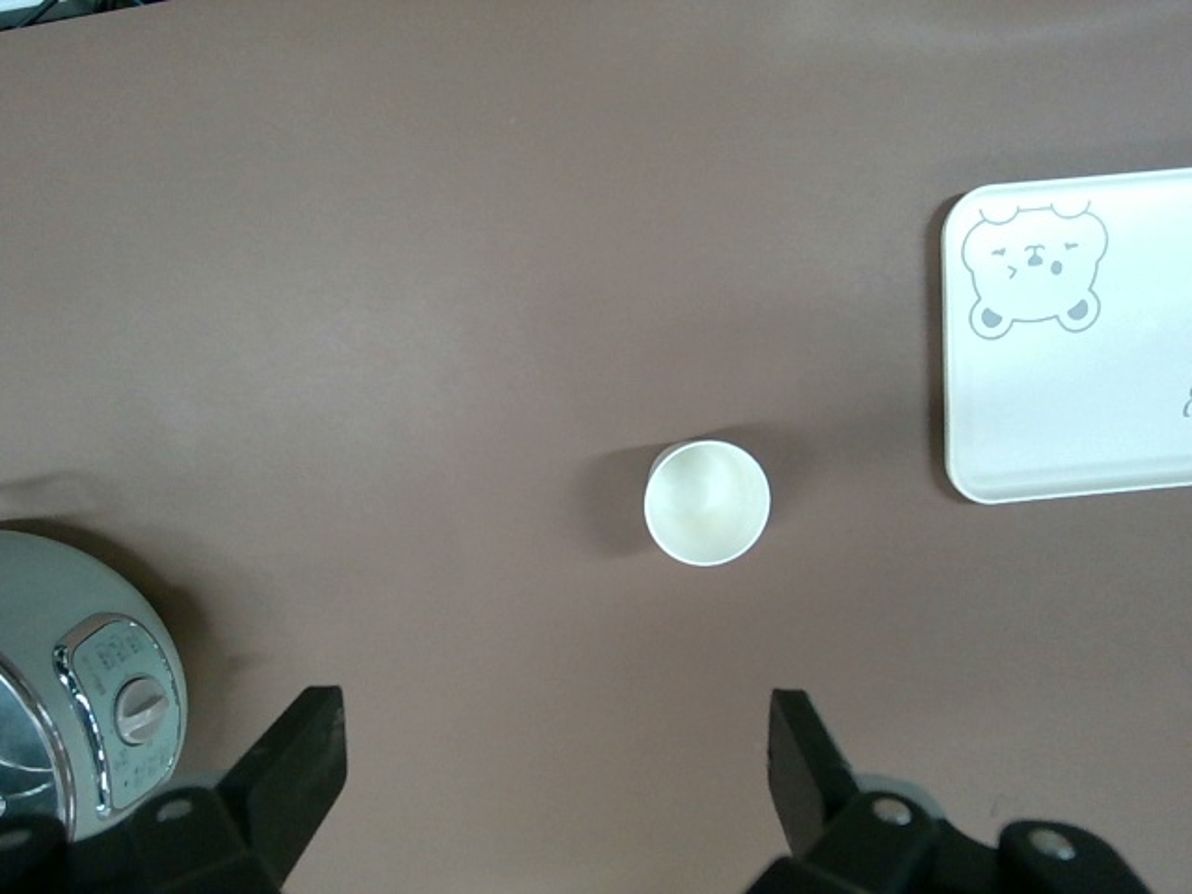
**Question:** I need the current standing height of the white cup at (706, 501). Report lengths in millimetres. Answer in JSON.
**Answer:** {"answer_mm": 70}

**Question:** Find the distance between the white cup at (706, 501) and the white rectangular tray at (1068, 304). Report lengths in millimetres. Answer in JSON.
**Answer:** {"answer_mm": 291}

